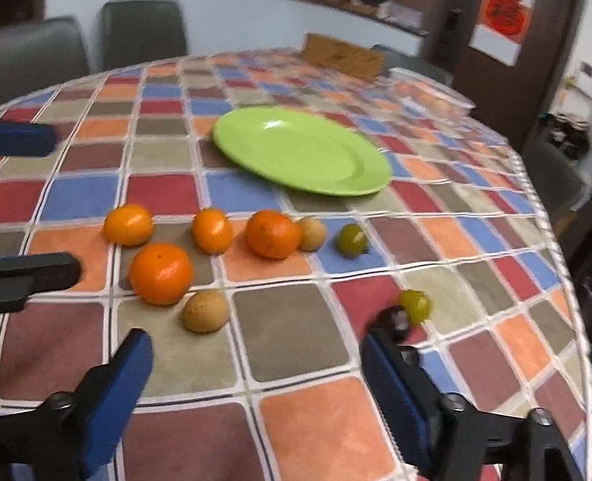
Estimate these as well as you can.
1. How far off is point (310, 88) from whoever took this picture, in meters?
0.699 m.
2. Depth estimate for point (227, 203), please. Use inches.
11.7 in.
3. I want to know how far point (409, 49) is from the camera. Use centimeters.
169.4 cm.
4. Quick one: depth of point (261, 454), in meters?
0.148 m.
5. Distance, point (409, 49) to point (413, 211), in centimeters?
179.3 cm.
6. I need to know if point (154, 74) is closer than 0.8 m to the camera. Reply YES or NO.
YES.
